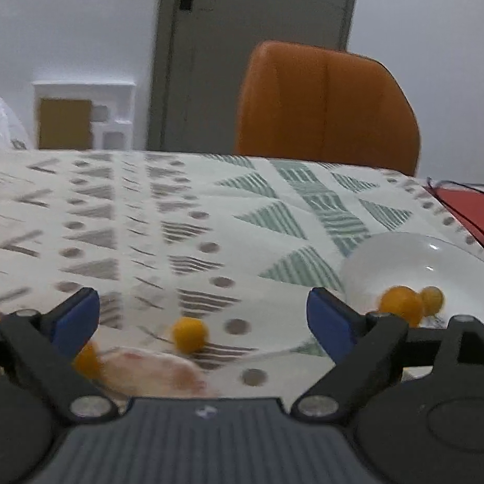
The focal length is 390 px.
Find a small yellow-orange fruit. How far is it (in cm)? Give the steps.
Pixel: (189, 336)
Opposite edges: (171, 336), (209, 336)
Span in pixels = 209 - 171 = 38 px
Actual span ≈ 2.6 cm
Distance = focal length × actual span / span in pixels = 390 × 2.6 / 38 = 26.7 cm
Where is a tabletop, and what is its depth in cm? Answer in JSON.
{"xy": [11, 219], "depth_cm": 35.6}
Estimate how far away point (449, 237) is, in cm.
41.4
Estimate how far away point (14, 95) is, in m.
1.555
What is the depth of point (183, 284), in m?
0.306
